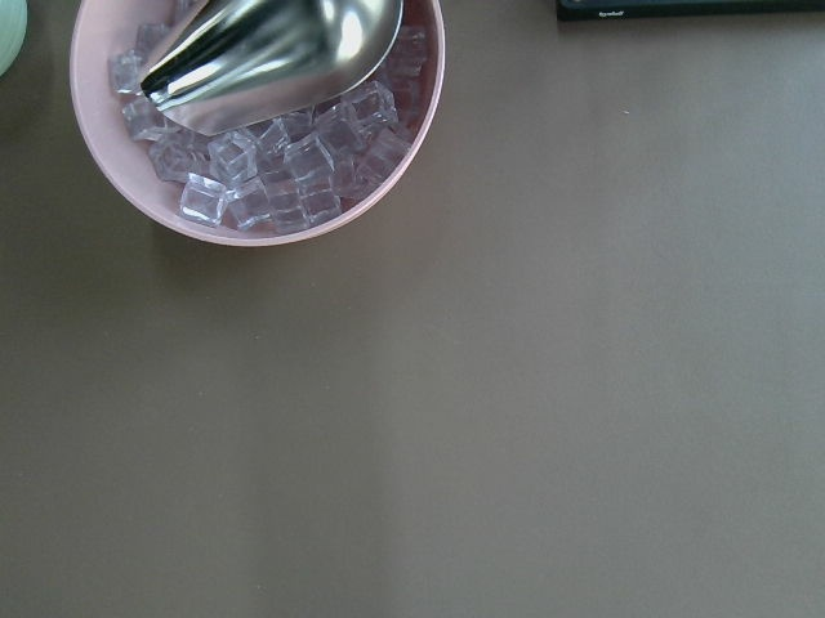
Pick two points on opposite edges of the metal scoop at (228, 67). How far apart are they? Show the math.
Actual size ≈ 13.3 cm
Endpoints: (147, 67), (375, 67)
Size in pixels = 375 - 147 = 228 px
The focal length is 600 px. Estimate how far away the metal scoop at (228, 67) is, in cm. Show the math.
Distance = focal length · actual size / size in pixels = 600 · 13.3 / 228 = 35.0 cm
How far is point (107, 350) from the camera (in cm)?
41.4
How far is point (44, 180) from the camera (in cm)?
42.2
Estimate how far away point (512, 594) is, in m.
0.396
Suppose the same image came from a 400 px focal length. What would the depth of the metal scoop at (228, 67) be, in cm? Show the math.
Distance = focal length · actual size / size in pixels = 400 · 13.3 / 228 = 23.3 cm
